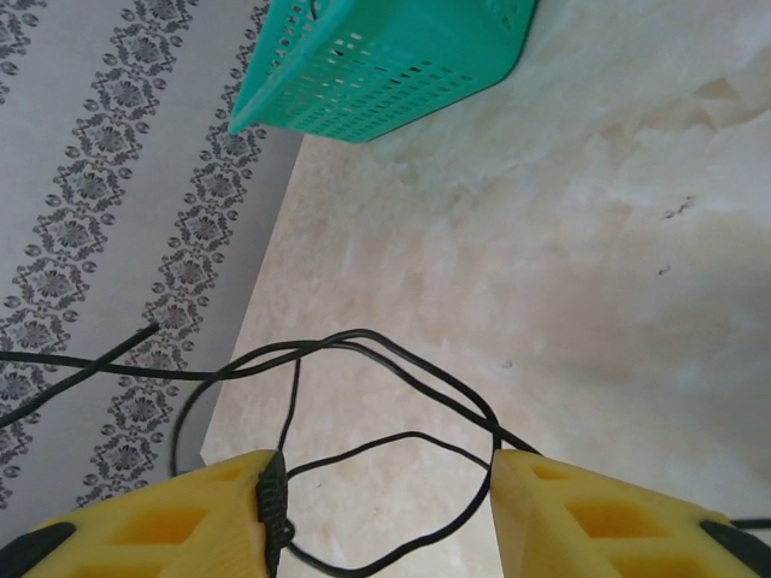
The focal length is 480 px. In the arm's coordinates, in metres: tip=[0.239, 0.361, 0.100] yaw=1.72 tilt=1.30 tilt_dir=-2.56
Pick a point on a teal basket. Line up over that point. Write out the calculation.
Teal basket: at (341, 69)
Going straight down, the gripper lands at: (646, 515)
Offset right in the picture ≈ -0.047 m
Offset up in the picture ≈ 0.220 m
Picture right, in the arm's axes = (cos(yaw), sin(yaw)) = (cos(1.72), sin(1.72)) = (-0.149, 0.989)
Picture up, in the arm's axes = (-sin(yaw), cos(yaw)) = (-0.989, -0.149)
Move = offset right × picture right + offset up × picture up = -0.047 × (-0.149, 0.989) + 0.220 × (-0.989, -0.149) = (-0.211, -0.079) m
Goal = tip + move = (0.239, 0.361) + (-0.211, -0.079) = (0.028, 0.282) m
Length of the move = √((-0.211)² + (-0.079)²) = 0.225 m
Lined up before moving (within 0.02 m)? 0.225 ≥ 0.02, so no
